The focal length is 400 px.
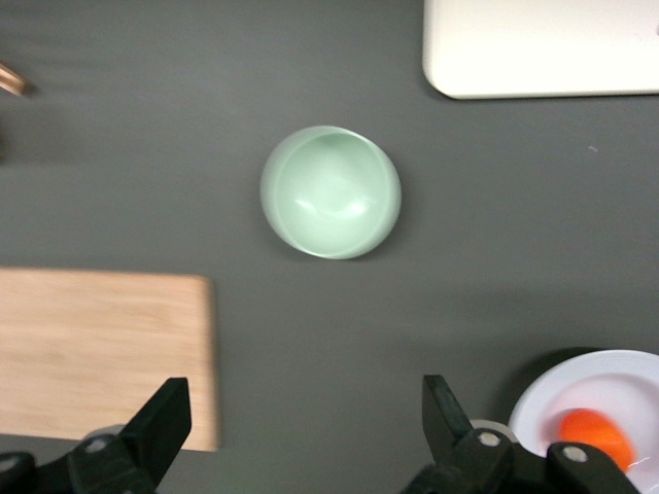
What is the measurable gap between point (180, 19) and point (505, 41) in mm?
366

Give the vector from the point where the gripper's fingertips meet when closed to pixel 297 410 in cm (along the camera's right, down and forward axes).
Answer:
(-3.6, 14.6, 35.8)

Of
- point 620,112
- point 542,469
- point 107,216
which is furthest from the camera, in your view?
point 107,216

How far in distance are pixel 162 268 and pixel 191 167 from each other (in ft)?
0.44

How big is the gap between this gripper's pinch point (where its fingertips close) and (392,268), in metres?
0.33

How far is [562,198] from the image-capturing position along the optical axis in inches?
17.48

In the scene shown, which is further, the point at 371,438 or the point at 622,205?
the point at 371,438

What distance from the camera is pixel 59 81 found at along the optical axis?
48.9 centimetres

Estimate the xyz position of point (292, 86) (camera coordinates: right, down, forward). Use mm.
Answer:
(-46, -190, 459)

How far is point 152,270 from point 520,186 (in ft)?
1.50

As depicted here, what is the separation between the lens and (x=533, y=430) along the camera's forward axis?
465 mm

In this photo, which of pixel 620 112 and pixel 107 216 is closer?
pixel 620 112

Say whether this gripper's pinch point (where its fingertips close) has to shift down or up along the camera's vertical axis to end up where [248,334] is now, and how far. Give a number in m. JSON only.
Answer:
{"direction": "down", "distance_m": 0.045}

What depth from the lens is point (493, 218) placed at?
456 millimetres

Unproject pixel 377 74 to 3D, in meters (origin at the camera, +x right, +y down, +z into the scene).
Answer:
(0.050, -0.198, 0.446)

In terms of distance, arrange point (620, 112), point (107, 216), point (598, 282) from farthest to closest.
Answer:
point (107, 216) → point (598, 282) → point (620, 112)

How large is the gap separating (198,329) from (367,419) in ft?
0.80

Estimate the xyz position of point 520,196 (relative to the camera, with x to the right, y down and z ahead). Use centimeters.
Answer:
(21.2, -6.3, 44.9)

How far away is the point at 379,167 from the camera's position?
42.0 centimetres

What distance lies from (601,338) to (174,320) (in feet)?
1.71

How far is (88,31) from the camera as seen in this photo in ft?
1.56

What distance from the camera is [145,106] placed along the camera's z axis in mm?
482

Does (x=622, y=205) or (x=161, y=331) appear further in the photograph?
(x=161, y=331)

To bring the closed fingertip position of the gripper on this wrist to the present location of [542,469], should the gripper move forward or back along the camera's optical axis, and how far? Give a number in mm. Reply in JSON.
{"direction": "back", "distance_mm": 65}

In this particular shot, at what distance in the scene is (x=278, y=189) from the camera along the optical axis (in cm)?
44.1

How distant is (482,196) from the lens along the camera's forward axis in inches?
17.84

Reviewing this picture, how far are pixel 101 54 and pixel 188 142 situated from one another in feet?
0.49
